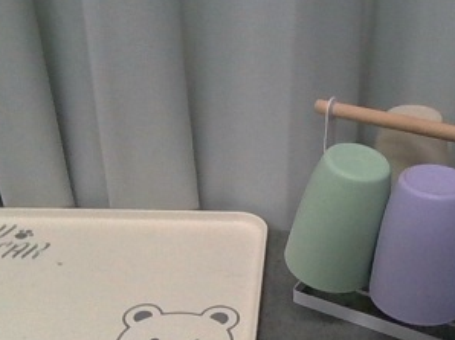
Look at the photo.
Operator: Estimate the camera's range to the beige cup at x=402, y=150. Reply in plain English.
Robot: 54.0cm.
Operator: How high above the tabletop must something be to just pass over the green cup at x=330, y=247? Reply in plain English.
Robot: Its top is 16.3cm up.
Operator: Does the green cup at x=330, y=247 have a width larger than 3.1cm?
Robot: Yes
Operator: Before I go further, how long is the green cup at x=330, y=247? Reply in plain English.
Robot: It's 12.4cm long.
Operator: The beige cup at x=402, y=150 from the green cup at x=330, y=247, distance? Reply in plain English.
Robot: 12.2cm
